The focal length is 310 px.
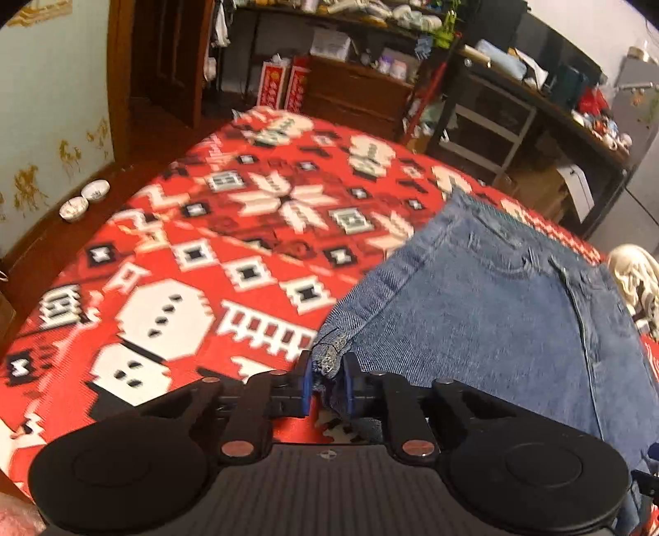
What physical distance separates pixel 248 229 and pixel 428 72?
132.3cm

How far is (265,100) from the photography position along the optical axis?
56.38 inches

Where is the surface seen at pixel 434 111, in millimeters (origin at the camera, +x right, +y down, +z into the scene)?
(468, -785, 1145)

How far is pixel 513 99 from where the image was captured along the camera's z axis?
1141mm

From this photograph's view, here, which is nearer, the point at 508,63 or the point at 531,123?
the point at 508,63

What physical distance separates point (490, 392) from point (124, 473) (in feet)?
0.704

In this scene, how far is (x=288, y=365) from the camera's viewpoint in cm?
17.6

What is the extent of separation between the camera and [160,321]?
0.170 m

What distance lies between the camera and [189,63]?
1159 millimetres

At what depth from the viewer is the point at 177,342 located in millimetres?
165

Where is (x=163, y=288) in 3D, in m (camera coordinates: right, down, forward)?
(-0.112, 0.001, 0.186)

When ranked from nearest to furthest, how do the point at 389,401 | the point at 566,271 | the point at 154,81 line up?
the point at 389,401, the point at 566,271, the point at 154,81

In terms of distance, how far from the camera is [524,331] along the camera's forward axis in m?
0.232

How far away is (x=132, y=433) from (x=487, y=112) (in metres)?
1.751

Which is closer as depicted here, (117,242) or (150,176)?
(117,242)

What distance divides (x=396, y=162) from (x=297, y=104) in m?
1.293

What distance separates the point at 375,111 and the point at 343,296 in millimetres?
1340

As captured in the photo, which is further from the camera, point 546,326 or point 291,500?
point 546,326

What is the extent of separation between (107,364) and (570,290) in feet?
1.467

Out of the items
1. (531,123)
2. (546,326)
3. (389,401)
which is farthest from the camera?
(531,123)

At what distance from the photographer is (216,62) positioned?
3.779 feet

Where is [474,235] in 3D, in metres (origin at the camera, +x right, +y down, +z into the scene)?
(0.156, -0.057, 0.302)

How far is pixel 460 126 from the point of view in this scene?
1.348 m
